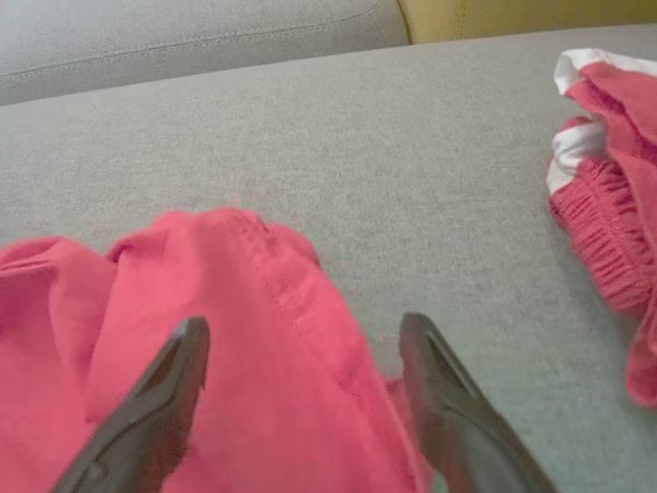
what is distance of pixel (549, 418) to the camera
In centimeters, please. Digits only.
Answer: 16.5
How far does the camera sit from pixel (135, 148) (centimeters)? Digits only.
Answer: 29.7
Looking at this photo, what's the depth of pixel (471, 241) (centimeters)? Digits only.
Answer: 22.0
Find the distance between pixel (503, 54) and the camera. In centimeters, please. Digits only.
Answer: 35.8
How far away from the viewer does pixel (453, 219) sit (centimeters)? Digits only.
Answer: 23.0
